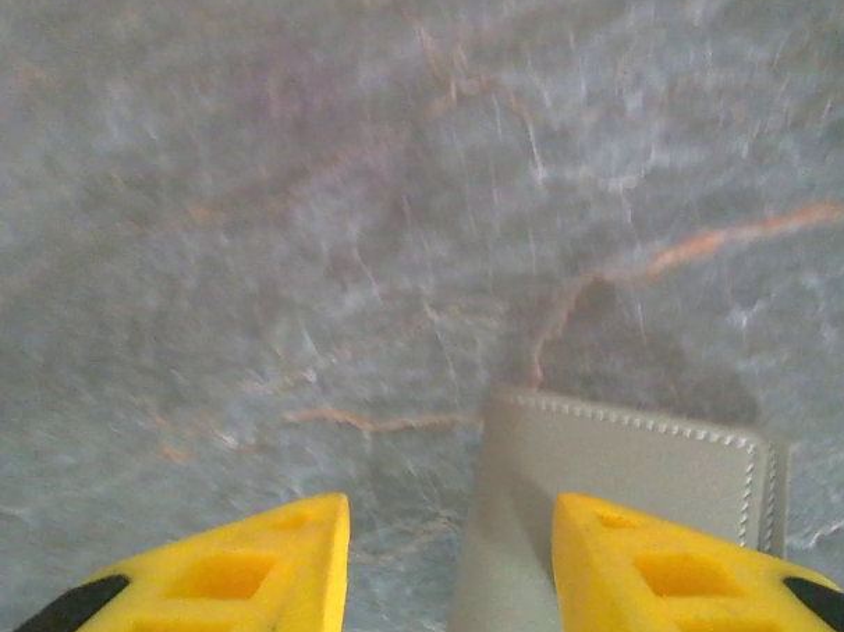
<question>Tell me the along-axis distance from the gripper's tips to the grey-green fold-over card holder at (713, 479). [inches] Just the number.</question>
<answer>1.4</answer>
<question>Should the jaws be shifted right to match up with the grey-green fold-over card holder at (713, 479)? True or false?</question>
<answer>true</answer>
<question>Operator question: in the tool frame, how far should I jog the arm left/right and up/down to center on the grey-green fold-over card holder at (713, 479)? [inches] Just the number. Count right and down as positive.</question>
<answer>[2.6, 0.9]</answer>
